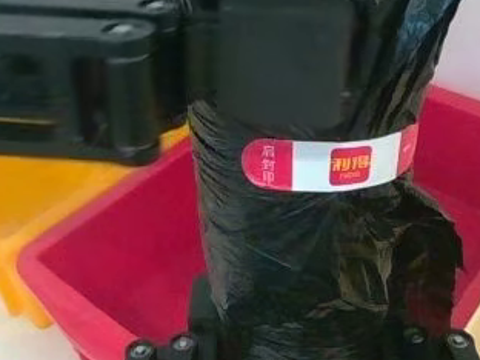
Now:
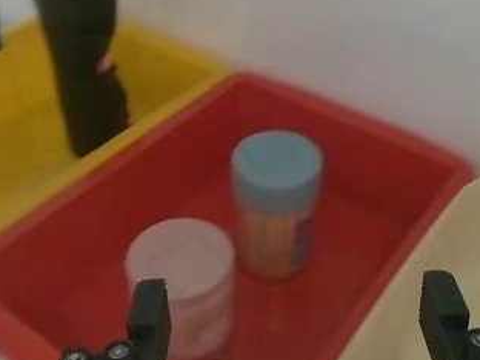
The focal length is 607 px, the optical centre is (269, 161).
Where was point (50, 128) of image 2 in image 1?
hidden
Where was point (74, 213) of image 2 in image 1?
[149, 193]
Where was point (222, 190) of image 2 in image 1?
hidden
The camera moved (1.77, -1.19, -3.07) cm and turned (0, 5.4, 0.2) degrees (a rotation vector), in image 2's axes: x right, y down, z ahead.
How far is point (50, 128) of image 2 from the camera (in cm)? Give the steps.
In image 1: hidden, so can't triangulate
Depth by eye ≈ 47.5 cm
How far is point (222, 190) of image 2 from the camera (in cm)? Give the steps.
In image 1: hidden, so can't triangulate
Depth by eye ≈ 43.4 cm
